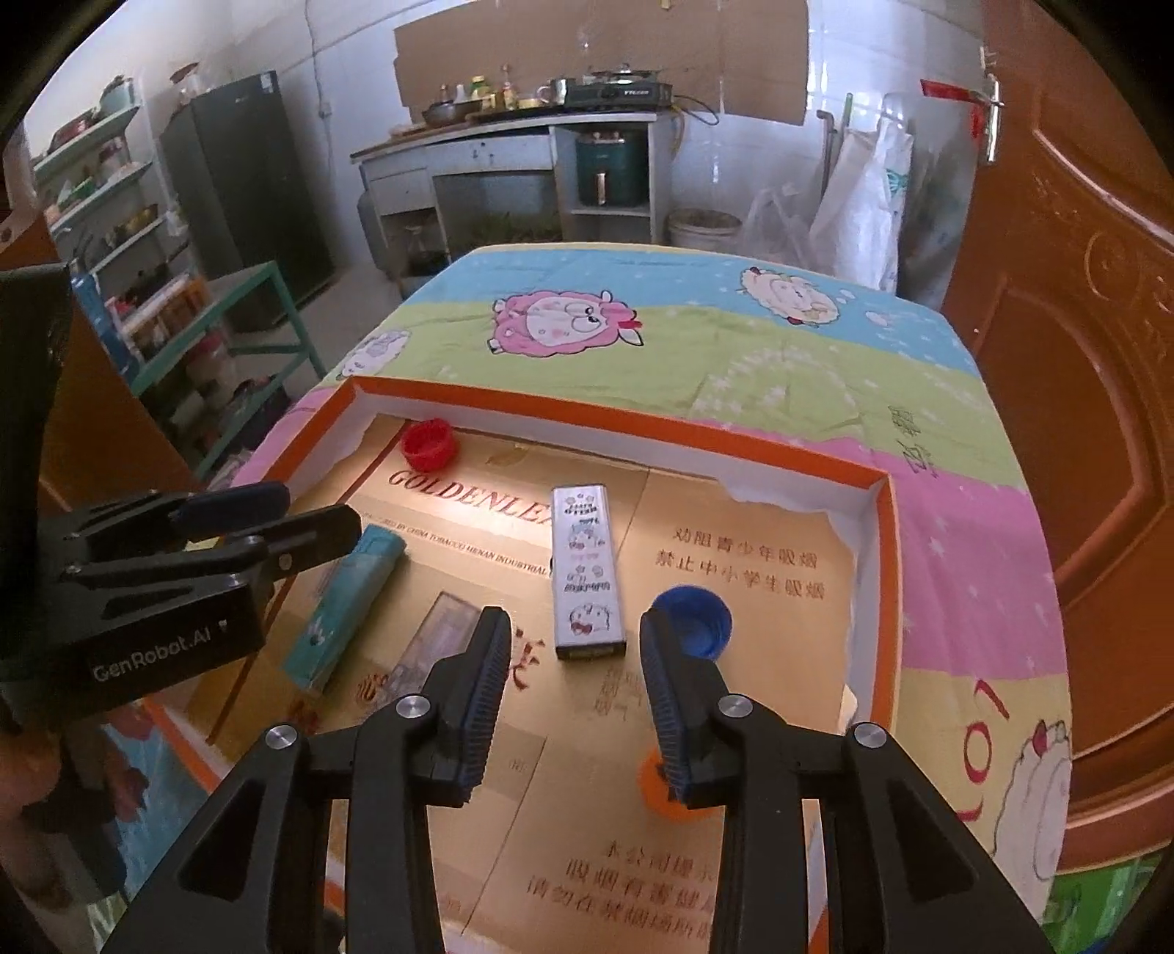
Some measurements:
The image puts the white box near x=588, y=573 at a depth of 17.0 centimeters.
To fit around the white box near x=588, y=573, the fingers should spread 2.4 centimeters.
